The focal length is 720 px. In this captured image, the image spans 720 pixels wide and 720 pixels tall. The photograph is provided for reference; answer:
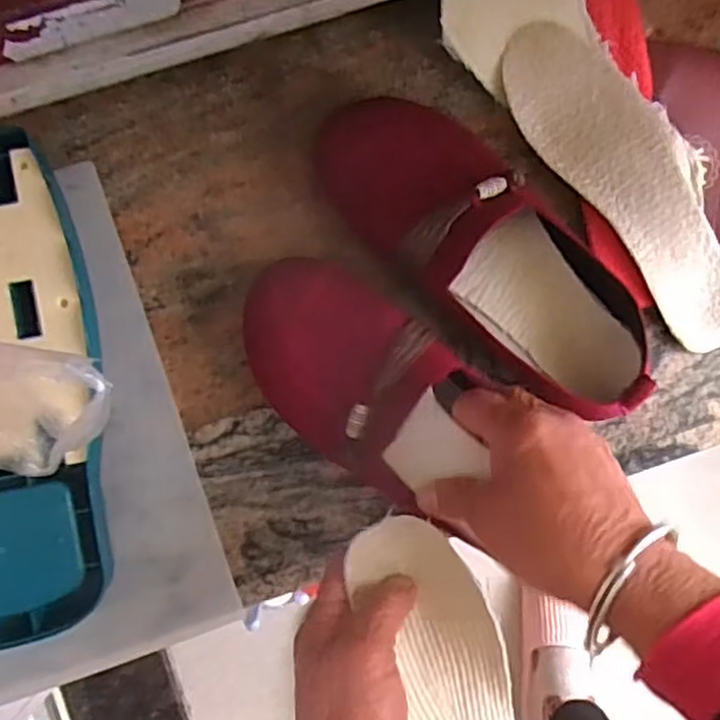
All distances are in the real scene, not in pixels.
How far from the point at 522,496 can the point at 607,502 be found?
35mm

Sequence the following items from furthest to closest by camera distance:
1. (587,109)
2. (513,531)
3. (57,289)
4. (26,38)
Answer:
(587,109) → (57,289) → (26,38) → (513,531)

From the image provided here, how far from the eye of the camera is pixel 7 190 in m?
0.404

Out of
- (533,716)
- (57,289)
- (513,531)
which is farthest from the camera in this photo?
(533,716)

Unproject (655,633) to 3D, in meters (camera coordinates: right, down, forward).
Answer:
(0.111, 0.102, 0.270)

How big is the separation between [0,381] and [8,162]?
0.409 feet

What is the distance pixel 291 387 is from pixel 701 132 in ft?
1.026

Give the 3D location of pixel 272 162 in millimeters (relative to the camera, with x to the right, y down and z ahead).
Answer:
(-55, -124, 451)

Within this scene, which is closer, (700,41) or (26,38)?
(26,38)

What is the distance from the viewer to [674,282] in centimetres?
44.8

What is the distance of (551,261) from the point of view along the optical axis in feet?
1.409

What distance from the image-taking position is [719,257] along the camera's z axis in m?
0.452

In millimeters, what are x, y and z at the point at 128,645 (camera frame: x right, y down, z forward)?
(-140, 173, 437)

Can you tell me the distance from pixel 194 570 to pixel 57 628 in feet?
0.267

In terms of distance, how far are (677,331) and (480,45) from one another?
213 mm

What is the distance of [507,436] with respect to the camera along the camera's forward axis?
326 millimetres

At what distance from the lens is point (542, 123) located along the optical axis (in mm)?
443

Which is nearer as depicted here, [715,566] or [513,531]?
[513,531]

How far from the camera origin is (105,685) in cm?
91.0

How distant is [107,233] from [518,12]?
0.913 ft

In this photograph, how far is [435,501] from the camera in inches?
14.39

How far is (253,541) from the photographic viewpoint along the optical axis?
1.476 feet

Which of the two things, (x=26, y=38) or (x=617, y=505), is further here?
(x=26, y=38)
